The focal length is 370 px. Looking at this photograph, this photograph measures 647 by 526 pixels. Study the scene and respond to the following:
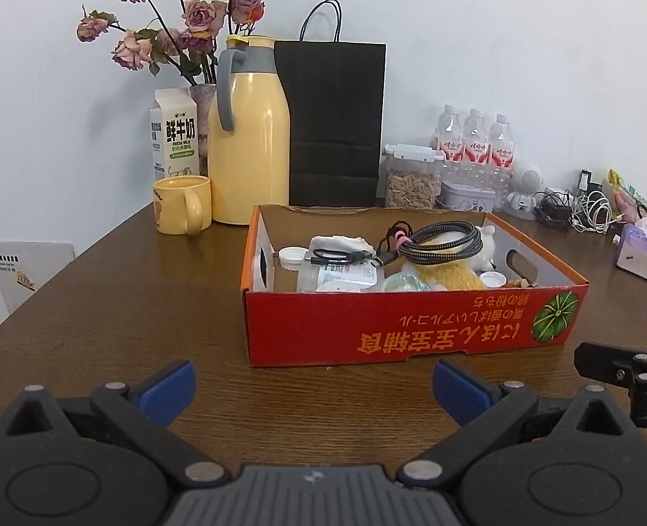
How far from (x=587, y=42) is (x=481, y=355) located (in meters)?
0.895

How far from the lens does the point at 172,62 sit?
598 mm

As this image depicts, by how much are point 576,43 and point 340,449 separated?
39.69 inches

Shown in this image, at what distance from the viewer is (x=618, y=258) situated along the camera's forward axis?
1.749ft

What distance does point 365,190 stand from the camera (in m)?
0.714

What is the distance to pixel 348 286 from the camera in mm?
347

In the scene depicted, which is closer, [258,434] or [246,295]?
[258,434]

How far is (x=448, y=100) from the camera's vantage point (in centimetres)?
74.0

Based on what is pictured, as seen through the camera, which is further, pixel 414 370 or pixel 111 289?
pixel 111 289

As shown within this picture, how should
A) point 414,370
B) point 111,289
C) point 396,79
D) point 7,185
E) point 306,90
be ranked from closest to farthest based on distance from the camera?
point 414,370 < point 111,289 < point 306,90 < point 396,79 < point 7,185

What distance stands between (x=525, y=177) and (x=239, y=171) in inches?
24.30

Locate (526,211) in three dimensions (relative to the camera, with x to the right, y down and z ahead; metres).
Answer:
(0.479, -0.123, 0.783)

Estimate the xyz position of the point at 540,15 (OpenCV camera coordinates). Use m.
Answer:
(0.521, -0.593, 0.630)

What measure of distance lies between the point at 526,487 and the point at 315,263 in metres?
0.318

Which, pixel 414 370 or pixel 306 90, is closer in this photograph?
pixel 414 370

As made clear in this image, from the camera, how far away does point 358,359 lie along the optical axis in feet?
0.970

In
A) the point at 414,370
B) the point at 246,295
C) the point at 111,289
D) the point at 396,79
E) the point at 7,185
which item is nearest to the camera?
the point at 246,295

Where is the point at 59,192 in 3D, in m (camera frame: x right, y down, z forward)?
(-0.732, -0.201, 0.836)

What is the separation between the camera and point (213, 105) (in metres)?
0.540

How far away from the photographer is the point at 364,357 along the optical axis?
29.5cm

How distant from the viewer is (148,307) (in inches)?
14.28

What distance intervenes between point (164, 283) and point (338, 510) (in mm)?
408

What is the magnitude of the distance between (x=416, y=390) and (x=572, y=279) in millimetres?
210
